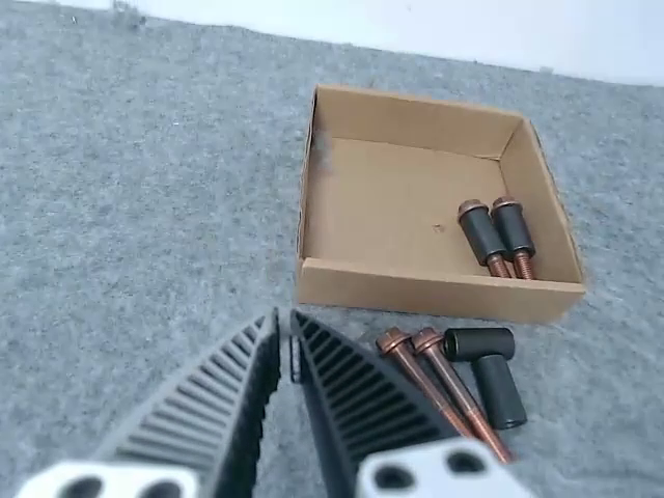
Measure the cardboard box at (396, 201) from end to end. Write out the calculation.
Actual span ≈ 16.1 cm
Edges: (302, 193), (566, 217)
Apparent span = √((566 - 302)² + (217 - 193)²) = 265 px
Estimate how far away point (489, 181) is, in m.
0.342
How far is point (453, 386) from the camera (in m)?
0.234
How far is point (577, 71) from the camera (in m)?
0.451
